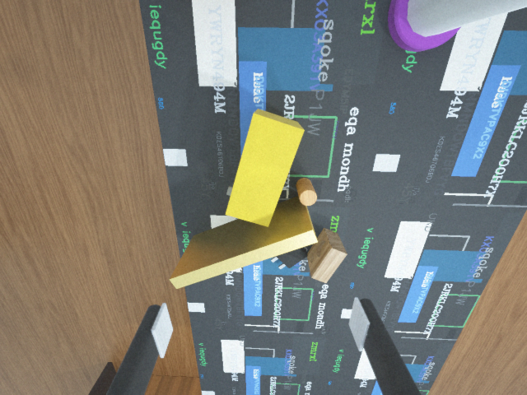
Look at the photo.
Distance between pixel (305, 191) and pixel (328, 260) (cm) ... 12.7
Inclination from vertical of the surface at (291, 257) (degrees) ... 90
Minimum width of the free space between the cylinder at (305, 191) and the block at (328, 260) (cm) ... 8.1
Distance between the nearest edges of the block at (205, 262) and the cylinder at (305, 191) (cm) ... 0.5
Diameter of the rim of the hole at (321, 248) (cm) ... 3.1
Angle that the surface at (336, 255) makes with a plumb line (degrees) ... 89
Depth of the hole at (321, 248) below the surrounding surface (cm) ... 0.7
